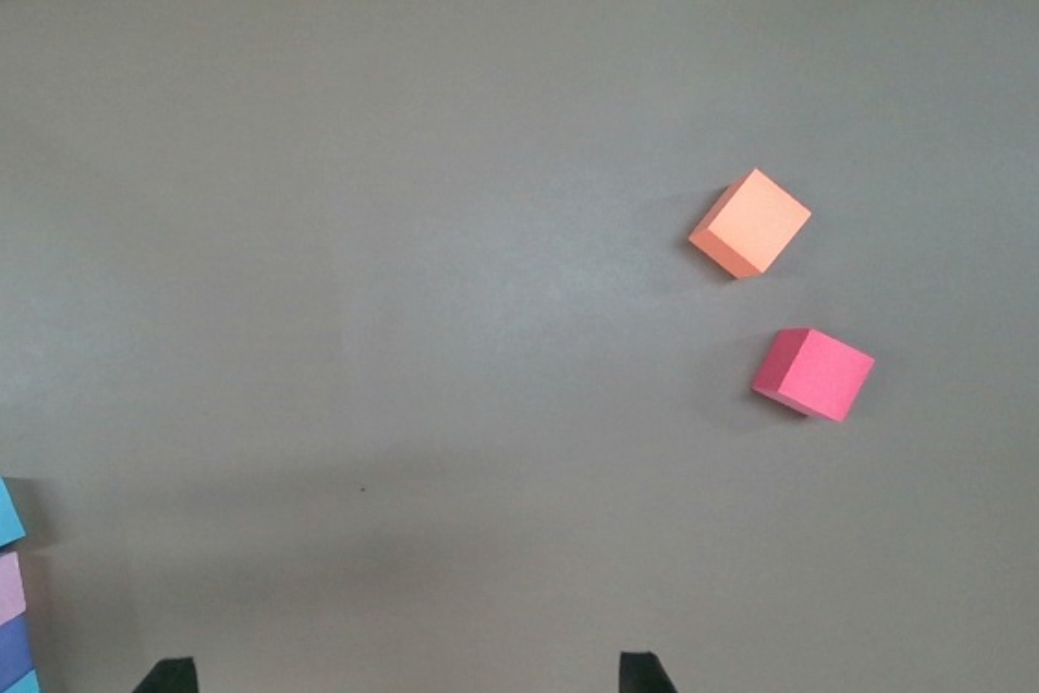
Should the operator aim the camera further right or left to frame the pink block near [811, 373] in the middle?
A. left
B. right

B

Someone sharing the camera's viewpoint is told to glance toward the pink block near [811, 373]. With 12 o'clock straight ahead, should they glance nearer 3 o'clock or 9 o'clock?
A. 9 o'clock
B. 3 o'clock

B

